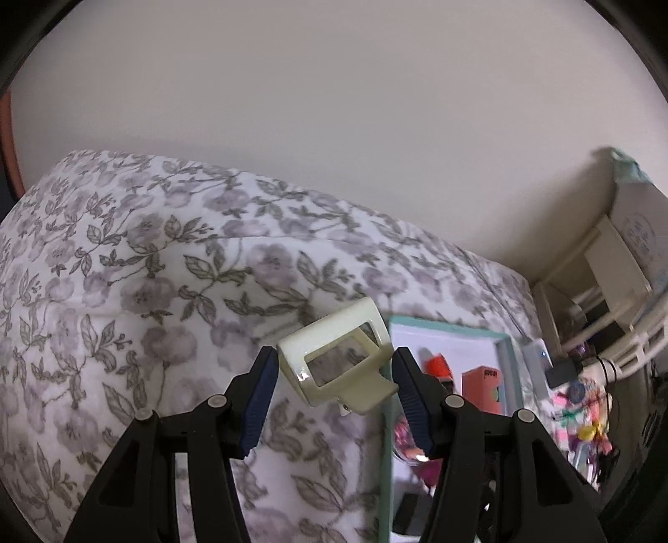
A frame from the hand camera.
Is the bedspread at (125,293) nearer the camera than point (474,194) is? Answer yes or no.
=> yes
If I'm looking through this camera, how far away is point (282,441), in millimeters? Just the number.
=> 213
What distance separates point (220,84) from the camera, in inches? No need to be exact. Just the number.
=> 12
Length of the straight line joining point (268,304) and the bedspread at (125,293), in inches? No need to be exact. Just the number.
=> 7
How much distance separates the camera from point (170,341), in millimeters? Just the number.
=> 231
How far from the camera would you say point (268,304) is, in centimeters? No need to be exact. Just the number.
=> 29
